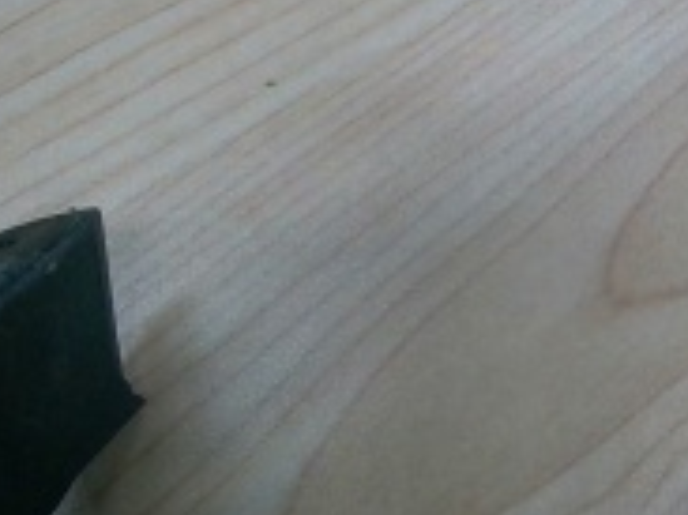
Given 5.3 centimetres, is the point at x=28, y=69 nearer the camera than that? No.
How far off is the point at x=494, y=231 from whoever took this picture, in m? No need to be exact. 0.10 metres.
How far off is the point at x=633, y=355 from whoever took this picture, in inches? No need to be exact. 4 inches.
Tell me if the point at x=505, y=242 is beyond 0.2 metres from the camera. No.
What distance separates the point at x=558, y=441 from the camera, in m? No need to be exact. 0.09 metres.
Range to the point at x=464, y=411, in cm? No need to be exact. 10 centimetres.
